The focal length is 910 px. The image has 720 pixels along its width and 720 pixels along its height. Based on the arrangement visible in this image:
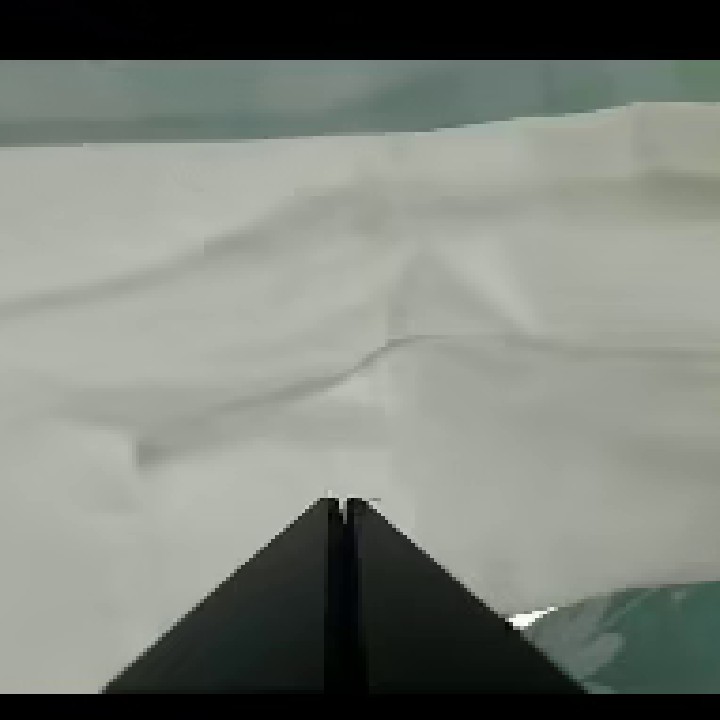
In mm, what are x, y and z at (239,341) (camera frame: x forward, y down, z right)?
(279, -6, -37)

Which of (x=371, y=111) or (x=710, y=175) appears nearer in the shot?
(x=371, y=111)

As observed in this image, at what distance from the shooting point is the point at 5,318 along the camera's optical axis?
242 millimetres

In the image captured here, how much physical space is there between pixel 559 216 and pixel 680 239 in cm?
7.1

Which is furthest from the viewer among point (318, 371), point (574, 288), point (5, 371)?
point (574, 288)

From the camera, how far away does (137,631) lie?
0.854 feet

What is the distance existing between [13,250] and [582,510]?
0.768 ft

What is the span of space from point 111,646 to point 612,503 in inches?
8.21

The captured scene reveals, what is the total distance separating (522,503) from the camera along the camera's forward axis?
1.128ft

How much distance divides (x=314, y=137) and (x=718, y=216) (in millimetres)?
207

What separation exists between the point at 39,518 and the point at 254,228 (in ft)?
0.35

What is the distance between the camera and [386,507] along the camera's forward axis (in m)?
0.31

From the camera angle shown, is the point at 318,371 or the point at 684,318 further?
the point at 684,318

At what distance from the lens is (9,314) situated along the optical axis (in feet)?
0.80

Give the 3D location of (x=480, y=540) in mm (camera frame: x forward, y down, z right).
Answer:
(333, 67, 45)

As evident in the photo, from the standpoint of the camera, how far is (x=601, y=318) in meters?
0.37

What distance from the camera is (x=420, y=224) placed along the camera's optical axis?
12.53 inches

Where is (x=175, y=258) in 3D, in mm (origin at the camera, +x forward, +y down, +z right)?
(268, -30, -54)

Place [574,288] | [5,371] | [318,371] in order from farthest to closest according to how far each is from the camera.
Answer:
[574,288] > [318,371] > [5,371]

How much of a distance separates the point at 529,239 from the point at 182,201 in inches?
5.50

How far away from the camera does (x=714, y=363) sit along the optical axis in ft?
1.30

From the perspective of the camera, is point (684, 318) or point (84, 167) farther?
point (684, 318)

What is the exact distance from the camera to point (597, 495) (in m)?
0.36
